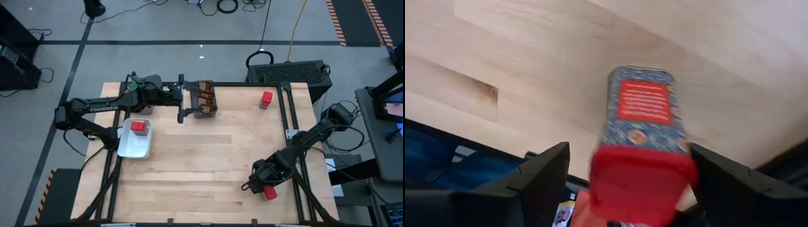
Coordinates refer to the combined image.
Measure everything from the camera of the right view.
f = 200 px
What's the left-right and up-down distance between where the gripper is pointing and the red block at <643, 180>? Answer in a sentence.

Slide 0.6 centimeters right and 0.5 centimeters down.

